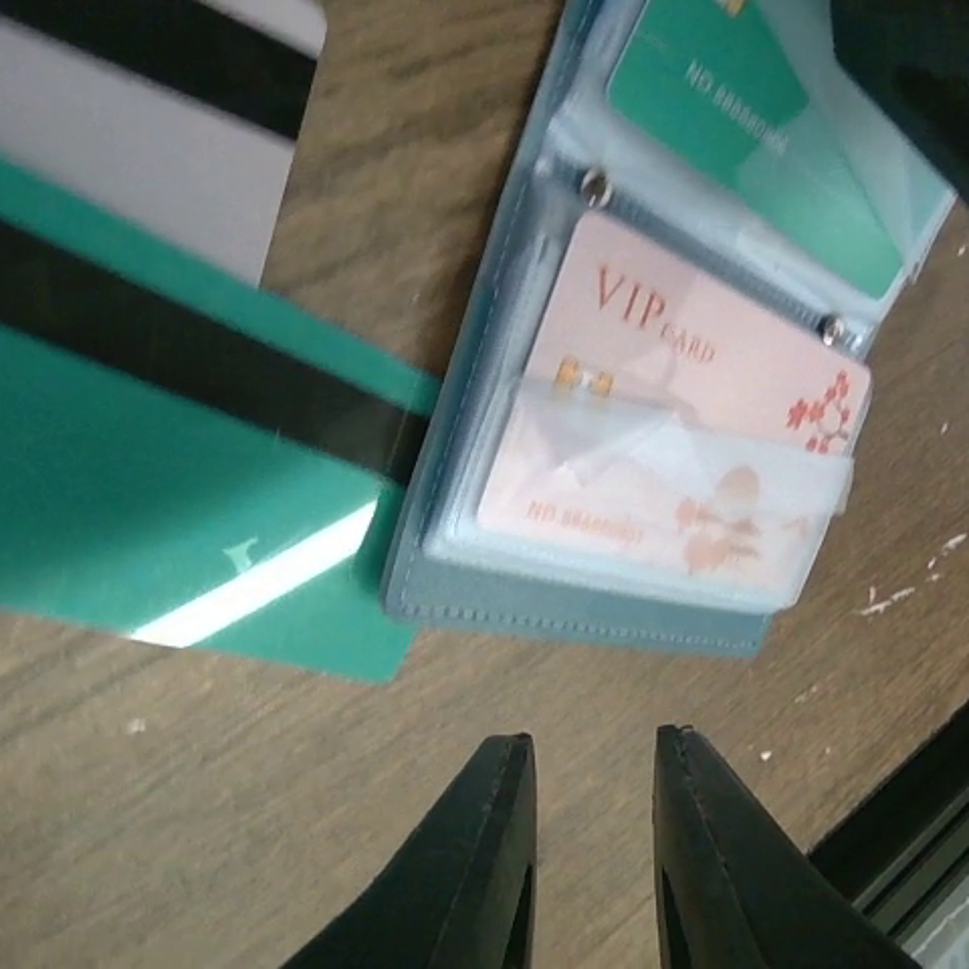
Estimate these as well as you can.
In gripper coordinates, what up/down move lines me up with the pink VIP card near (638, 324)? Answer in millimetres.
40 millimeters up

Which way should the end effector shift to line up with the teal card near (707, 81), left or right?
right

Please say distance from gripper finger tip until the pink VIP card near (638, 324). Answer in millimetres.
76 millimeters

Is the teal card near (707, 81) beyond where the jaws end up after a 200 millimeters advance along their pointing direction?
no

